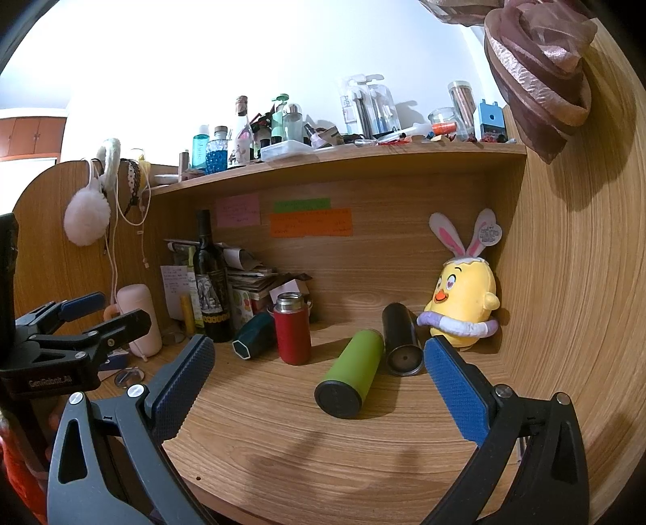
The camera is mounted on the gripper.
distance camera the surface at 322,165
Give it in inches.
15in
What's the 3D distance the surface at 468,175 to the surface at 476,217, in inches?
4in
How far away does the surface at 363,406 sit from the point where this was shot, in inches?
12in
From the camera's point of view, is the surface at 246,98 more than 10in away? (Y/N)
Y
